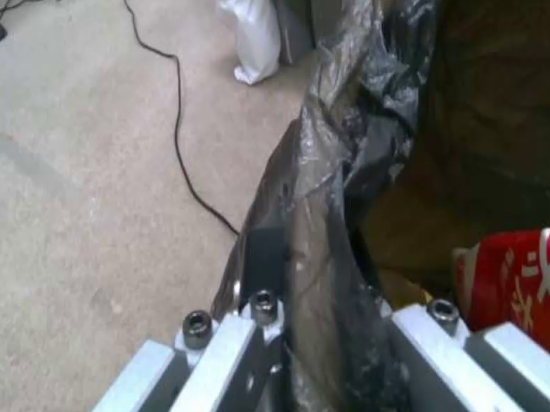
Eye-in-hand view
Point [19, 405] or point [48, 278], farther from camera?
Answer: point [48, 278]
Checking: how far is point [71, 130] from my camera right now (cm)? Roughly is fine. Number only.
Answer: 96
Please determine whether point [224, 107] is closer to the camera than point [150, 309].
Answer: no
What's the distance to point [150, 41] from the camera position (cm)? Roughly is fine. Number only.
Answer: 117
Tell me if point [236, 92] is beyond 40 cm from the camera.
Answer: yes
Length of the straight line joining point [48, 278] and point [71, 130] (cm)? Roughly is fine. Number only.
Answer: 40
